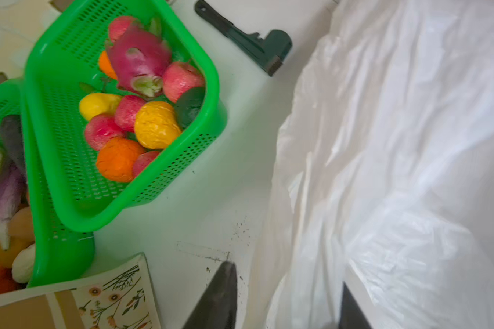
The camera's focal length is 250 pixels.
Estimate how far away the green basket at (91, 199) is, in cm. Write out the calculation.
True size: about 26.6 cm
Edges: (41, 154), (191, 36)
Apparent size = sqrt((191 - 41)^2 + (154 - 36)^2) = 191 px
Depth = focal length * true size / apparent size = 250 * 26.6 / 191 = 34.8 cm
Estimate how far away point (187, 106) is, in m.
0.32
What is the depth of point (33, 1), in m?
0.40
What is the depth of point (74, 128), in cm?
40.6
